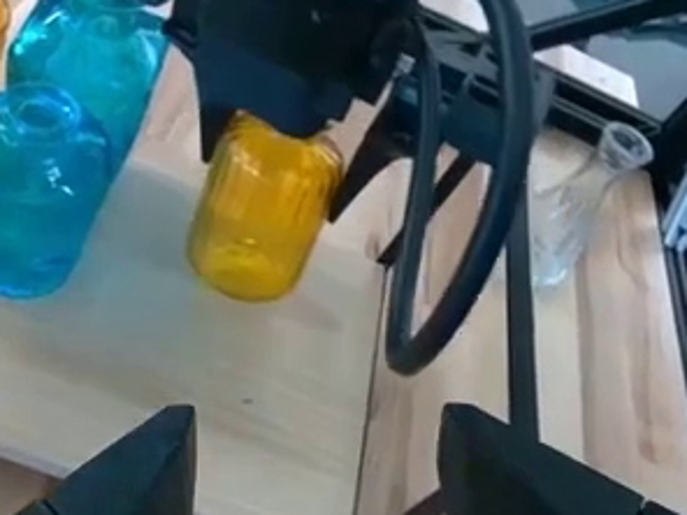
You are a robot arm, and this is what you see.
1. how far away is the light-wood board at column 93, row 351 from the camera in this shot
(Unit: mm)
The depth is 352 mm.
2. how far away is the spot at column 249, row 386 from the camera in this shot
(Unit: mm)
The depth is 378 mm.
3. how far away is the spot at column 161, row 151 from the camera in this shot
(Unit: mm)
The depth is 527 mm.
